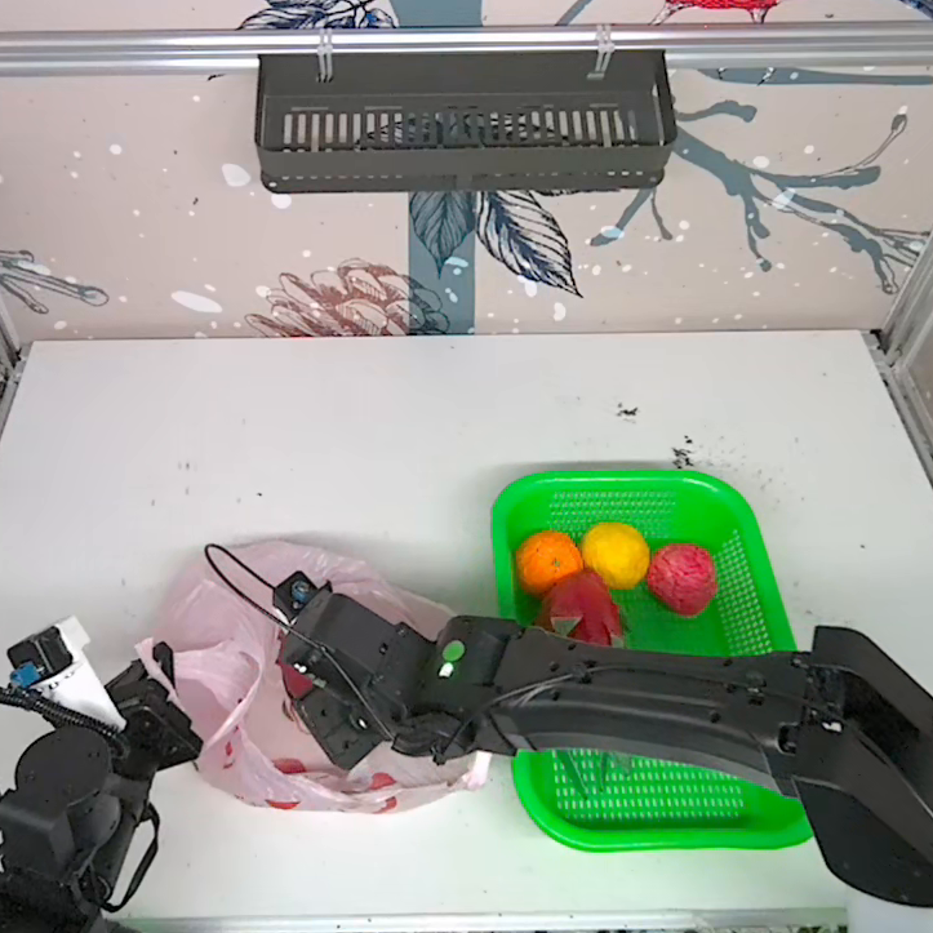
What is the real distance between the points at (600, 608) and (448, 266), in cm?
51.6
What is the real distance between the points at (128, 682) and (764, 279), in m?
0.943
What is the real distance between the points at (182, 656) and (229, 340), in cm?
58.3
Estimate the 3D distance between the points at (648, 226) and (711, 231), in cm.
8.0
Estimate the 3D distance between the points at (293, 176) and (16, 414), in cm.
51.2
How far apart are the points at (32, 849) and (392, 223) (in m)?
0.816
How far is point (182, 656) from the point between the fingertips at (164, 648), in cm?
1.7
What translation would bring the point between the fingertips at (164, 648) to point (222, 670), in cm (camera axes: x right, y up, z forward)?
4.7, -2.0, 0.8
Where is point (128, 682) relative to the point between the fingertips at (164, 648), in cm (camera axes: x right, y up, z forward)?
-0.8, -0.7, -7.7
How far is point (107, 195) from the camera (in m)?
1.121
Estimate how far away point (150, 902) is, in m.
0.805
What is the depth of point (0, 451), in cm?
114.8
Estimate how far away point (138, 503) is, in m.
1.098
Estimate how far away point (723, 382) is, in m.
1.238
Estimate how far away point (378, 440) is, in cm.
115.1
